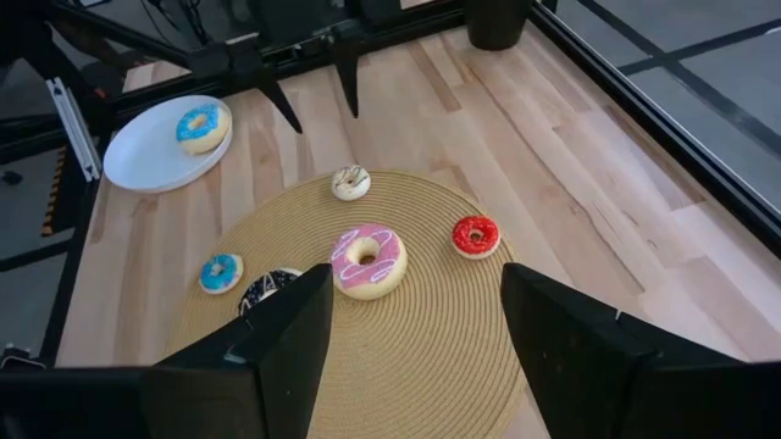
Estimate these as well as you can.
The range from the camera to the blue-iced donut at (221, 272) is 17.4 inches.
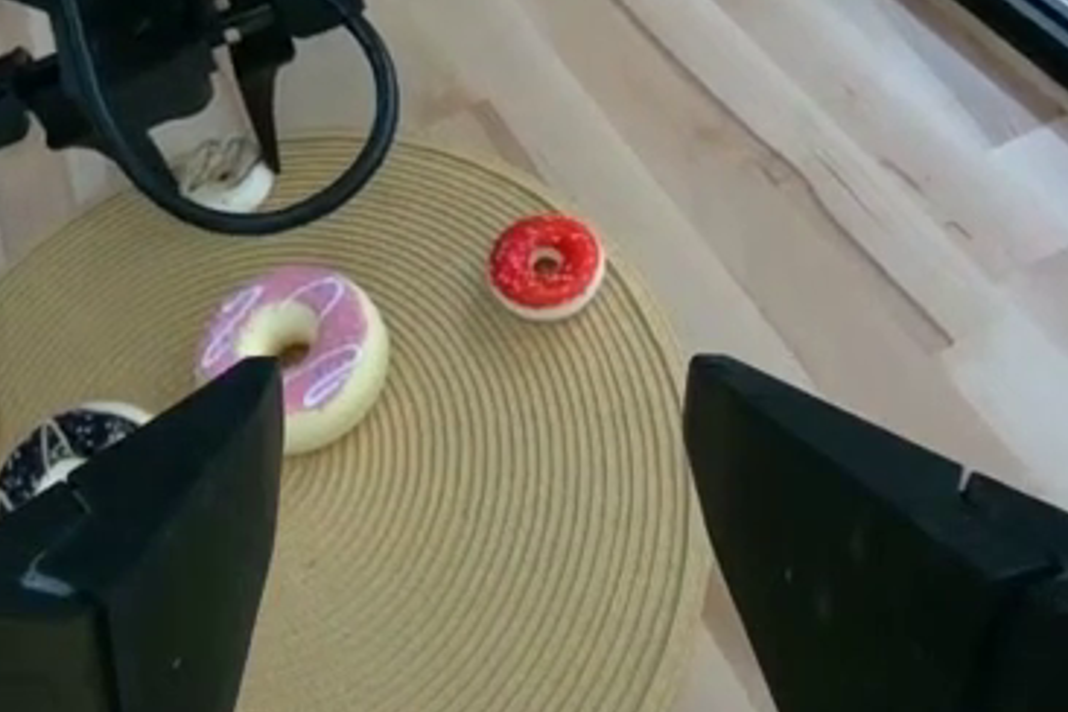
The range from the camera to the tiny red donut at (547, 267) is 16.1 inches.
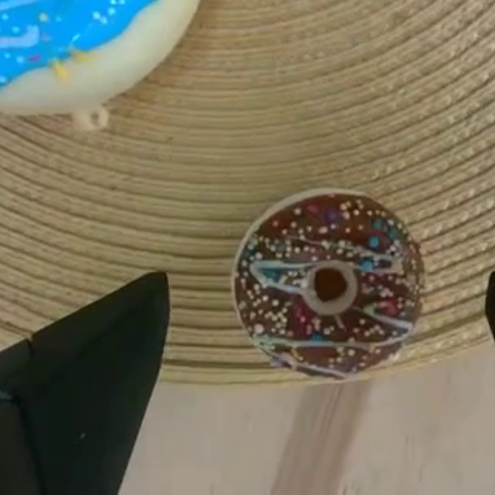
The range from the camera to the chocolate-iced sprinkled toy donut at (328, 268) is 4.7 inches.
